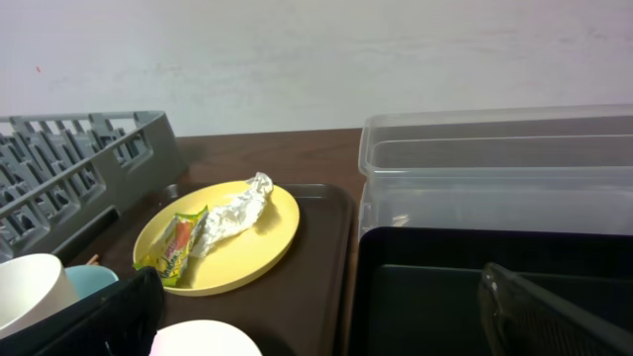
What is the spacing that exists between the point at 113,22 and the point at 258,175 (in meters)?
0.443

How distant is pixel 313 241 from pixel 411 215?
0.375 ft

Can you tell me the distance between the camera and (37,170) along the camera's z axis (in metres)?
0.557

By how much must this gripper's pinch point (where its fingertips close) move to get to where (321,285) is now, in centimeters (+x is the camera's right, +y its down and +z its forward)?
(0.8, 6.8, 21.0)

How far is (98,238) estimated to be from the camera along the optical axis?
385mm

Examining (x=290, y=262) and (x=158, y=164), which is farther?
(x=158, y=164)

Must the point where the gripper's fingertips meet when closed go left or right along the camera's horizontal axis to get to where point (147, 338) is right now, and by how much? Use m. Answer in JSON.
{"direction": "left", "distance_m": 0.046}

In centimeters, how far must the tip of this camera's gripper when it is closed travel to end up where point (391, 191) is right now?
20.4

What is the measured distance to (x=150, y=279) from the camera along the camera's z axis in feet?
0.296

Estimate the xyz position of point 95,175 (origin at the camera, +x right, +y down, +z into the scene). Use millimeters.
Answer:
(-269, -1, 393)

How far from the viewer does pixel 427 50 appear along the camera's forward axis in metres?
0.529

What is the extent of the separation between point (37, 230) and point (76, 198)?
0.164 feet

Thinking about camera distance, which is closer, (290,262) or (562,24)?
(290,262)

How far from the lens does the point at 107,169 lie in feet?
1.330

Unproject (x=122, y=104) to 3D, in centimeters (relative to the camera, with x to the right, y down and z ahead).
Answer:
(-40.2, -15.2, 66.9)

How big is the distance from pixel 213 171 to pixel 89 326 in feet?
1.591

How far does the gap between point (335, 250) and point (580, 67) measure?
1.645 feet

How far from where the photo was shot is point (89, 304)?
0.070 m

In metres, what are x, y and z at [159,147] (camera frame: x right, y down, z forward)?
(-0.238, -0.045, 0.495)

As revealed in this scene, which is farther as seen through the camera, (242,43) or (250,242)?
(242,43)

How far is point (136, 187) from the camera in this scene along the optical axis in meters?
0.450

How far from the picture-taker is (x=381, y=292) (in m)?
0.290

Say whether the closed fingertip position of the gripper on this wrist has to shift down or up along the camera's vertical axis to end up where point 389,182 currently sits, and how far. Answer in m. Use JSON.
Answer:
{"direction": "up", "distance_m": 0.030}

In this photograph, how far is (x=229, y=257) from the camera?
346 millimetres

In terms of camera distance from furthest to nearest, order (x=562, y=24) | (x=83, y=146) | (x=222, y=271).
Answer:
(x=83, y=146) → (x=562, y=24) → (x=222, y=271)

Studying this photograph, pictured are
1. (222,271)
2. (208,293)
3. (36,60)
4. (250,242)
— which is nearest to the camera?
(208,293)

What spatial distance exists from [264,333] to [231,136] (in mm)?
455
